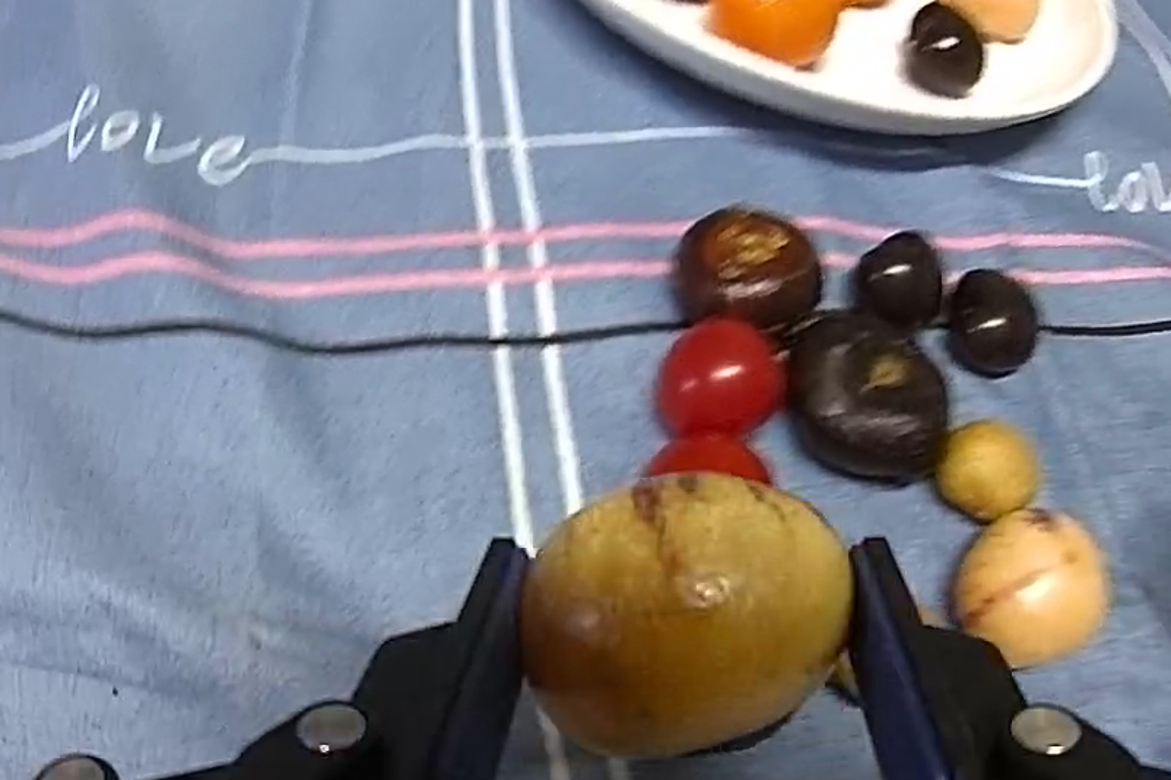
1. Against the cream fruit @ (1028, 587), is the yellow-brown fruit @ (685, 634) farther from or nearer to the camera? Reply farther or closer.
closer
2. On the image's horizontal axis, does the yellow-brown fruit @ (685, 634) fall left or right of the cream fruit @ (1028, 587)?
left
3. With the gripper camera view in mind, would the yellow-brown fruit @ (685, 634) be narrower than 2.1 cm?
no
